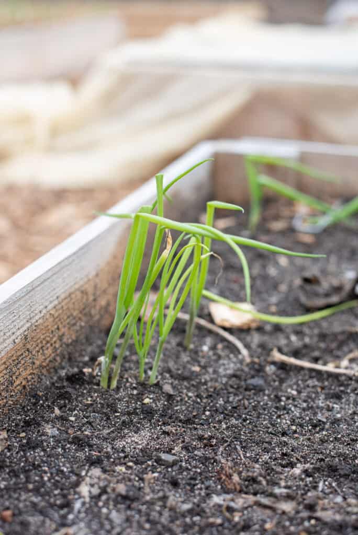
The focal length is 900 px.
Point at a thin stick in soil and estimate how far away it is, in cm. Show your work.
Position in the image: (220, 333)
Endpoints: (179, 312), (250, 360)
Span in the image = sqrt((250 - 179)^2 + (360 - 312)^2) = 86 px
Real span ≈ 7.3 cm
Distance from the camera = focal length * real span / span in the image = 900 * 7.3 / 86 = 76.4 cm
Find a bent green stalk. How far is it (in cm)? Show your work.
Position in the image: (205, 268)
Endpoints: (188, 347), (226, 202)
Span in the image = sqrt((226 - 188)^2 + (347 - 202)^2) = 150 px
Real span ≈ 11.5 cm
Distance from the camera = focal length * real span / span in the image = 900 * 11.5 / 150 = 69.0 cm
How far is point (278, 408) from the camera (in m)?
0.669
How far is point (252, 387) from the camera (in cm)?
69.4
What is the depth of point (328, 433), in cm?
63.8
